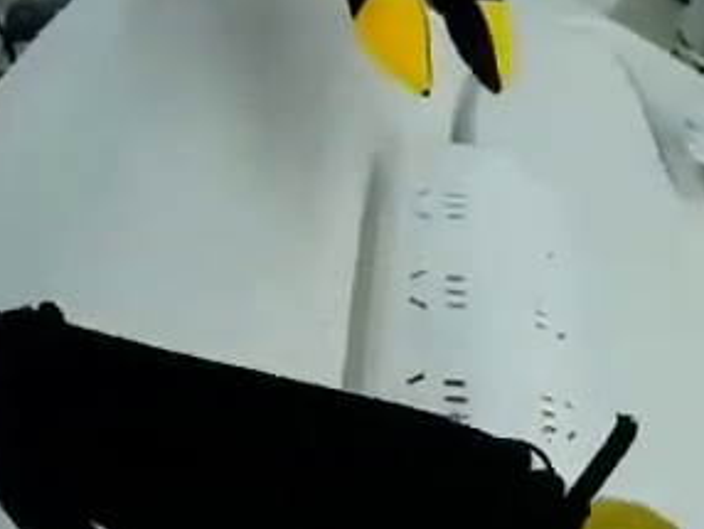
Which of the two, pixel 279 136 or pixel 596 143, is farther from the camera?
pixel 596 143

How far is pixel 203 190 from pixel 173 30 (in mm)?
120

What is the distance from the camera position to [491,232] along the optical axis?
0.802 ft

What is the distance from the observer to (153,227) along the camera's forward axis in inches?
8.18

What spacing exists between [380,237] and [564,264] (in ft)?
0.354

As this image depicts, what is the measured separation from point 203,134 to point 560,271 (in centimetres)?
19.5

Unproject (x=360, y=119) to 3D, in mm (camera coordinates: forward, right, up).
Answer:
(283, 3, 80)

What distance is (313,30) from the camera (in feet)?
1.031

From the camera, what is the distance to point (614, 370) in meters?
0.247

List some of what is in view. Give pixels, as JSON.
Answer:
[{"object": "power strip", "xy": [468, 296]}]

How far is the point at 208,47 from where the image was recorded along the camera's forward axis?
27.3 centimetres

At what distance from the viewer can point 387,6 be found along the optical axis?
181mm

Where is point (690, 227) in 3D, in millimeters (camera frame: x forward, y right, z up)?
(349, 264, 31)

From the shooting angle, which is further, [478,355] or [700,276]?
[700,276]

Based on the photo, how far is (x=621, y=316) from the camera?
269 millimetres

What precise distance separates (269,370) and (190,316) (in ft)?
0.121

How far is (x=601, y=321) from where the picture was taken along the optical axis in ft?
0.858

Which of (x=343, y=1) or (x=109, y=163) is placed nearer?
(x=109, y=163)
